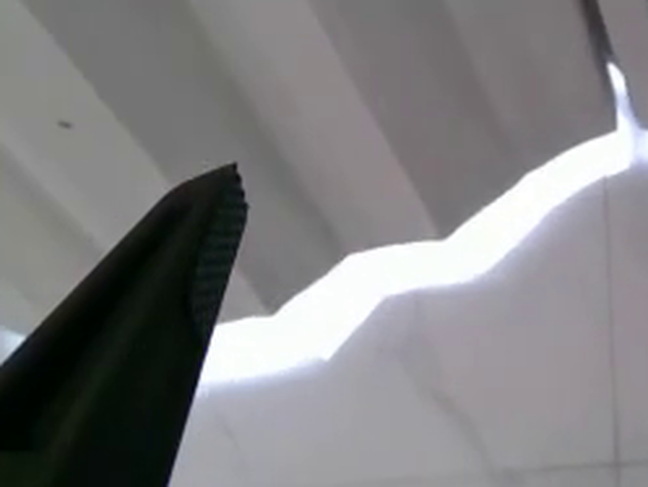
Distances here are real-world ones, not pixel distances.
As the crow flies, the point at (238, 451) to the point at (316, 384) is 12.5 centimetres.
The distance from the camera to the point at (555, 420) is 93.3 centimetres.
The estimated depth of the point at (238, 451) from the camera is 111.1 centimetres.
